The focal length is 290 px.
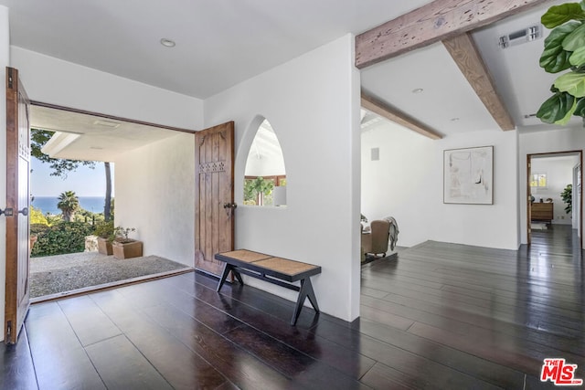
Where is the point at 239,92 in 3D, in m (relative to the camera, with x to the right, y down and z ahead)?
(-0.69, -1.34, 3.73)

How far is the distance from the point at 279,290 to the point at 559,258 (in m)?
5.08

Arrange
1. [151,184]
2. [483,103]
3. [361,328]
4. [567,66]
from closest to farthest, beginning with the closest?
1. [567,66]
2. [361,328]
3. [483,103]
4. [151,184]

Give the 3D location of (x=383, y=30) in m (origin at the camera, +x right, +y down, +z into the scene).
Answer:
(0.77, -1.39, 2.41)

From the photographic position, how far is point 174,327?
2.40 metres

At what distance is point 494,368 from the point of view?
1813 millimetres

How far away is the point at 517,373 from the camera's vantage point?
1.76m

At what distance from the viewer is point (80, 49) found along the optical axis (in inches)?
112

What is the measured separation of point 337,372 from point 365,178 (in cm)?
694

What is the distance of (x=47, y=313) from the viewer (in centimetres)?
267

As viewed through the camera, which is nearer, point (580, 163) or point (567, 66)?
point (567, 66)

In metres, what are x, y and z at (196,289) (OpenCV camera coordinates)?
(-1.14, 1.12, 3.38)

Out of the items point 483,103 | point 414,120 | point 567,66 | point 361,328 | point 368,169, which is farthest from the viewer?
point 368,169

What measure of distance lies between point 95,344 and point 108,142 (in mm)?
5247

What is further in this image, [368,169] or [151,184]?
[368,169]

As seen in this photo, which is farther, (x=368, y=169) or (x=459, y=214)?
(x=368, y=169)

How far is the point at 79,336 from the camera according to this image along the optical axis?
224 cm

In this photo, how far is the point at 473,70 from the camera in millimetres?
2928

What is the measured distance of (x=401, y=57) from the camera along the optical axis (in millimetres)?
2834

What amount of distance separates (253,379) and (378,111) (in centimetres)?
392

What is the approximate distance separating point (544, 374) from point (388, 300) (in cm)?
137

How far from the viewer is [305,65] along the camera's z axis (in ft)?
9.52

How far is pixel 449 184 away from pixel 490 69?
371cm
